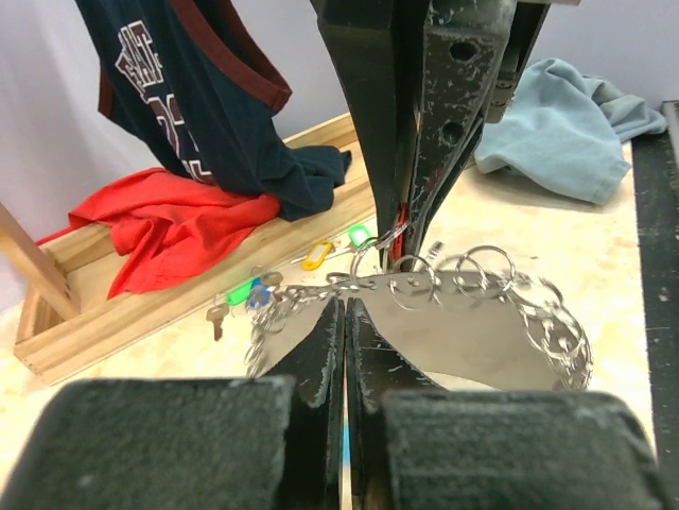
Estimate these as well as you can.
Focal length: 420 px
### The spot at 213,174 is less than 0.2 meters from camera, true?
no

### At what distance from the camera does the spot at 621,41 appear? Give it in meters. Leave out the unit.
0.553

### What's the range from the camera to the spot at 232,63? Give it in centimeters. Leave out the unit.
32.1

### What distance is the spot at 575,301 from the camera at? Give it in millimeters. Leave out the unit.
344

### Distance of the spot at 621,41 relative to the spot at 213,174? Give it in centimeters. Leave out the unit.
56.2

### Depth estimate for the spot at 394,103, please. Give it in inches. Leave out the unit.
5.3

